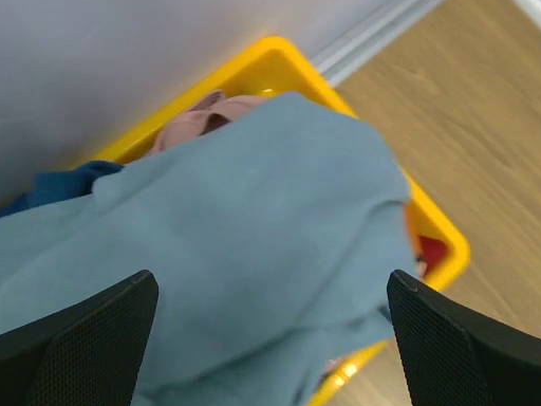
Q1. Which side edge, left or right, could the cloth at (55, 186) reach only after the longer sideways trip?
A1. Right.

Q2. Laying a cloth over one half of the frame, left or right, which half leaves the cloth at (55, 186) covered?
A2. Left.

